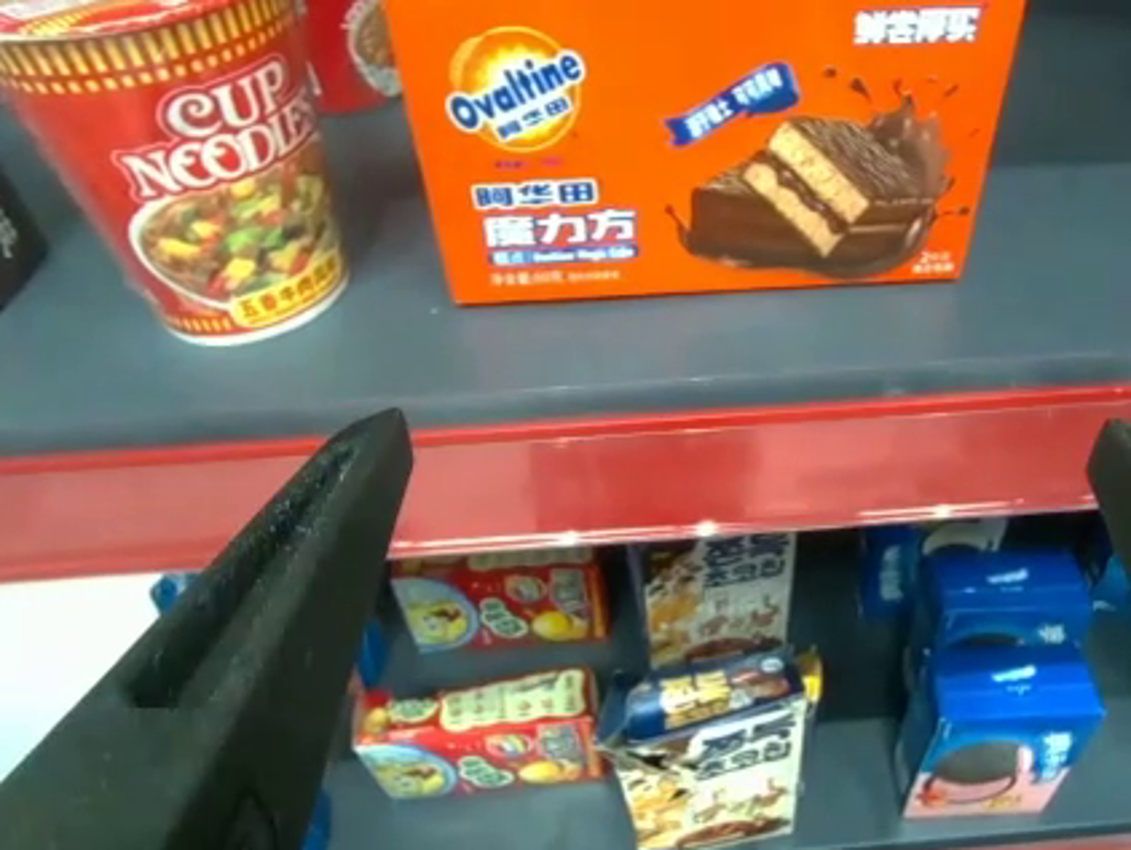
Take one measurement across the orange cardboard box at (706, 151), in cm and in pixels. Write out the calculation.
True span ~ 17.4 cm
Opposite edges: (419, 151), (990, 151)
Span in the image = 990 - 419 = 571 px
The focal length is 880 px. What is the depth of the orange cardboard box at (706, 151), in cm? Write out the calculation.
Distance = focal length * true span / span in the image = 880 * 17.4 / 571 = 26.8 cm
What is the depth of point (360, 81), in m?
0.40
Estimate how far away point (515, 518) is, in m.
0.27
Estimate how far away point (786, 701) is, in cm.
48.5
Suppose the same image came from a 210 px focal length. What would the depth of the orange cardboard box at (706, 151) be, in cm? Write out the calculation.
Distance = focal length * true span / span in the image = 210 * 17.4 / 571 = 6.4 cm
